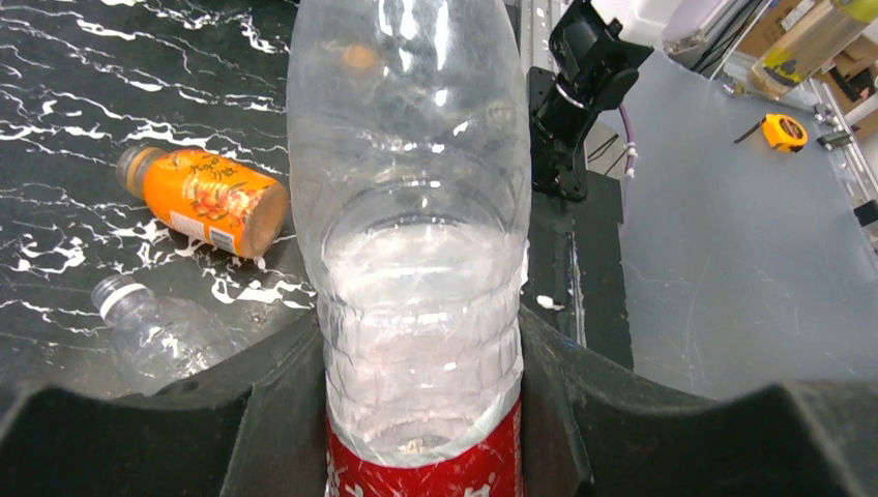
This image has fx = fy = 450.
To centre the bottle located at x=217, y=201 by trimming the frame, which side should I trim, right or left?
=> Right.
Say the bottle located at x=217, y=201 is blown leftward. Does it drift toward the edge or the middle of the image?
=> The edge.
